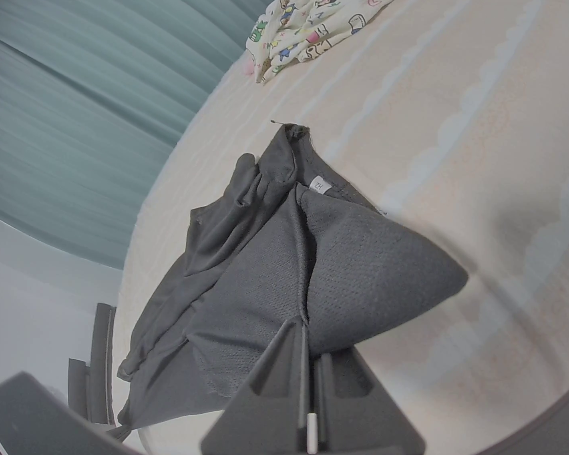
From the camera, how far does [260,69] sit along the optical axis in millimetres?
319

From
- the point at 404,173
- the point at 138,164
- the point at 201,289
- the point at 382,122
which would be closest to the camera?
the point at 404,173

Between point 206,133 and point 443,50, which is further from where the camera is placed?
point 206,133

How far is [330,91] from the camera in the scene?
0.189m

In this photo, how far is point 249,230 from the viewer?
0.171 meters

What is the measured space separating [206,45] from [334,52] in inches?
57.22

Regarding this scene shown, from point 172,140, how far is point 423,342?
1.820 meters

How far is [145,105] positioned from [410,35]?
1.711m

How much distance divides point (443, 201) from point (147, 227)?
3.122 ft

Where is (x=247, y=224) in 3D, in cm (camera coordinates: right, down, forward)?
(-3.1, -0.2, 17.2)

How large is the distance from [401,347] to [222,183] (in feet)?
0.956

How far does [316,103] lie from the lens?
0.652 ft

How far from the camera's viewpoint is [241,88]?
49.2cm

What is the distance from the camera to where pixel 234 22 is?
101.5cm

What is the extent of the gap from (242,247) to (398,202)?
0.400 ft

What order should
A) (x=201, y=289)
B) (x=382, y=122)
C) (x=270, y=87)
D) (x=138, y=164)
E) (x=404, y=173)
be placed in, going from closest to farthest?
(x=404, y=173), (x=382, y=122), (x=201, y=289), (x=270, y=87), (x=138, y=164)

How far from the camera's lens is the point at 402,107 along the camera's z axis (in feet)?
0.392

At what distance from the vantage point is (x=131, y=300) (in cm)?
59.6

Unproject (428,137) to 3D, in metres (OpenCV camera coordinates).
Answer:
(0.086, -0.053, 0.100)

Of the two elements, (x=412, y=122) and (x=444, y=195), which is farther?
(x=412, y=122)

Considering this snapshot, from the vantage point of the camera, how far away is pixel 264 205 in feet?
0.528

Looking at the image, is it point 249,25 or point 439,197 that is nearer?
point 439,197

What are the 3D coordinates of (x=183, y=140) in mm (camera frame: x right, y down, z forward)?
(-523, -429, 954)
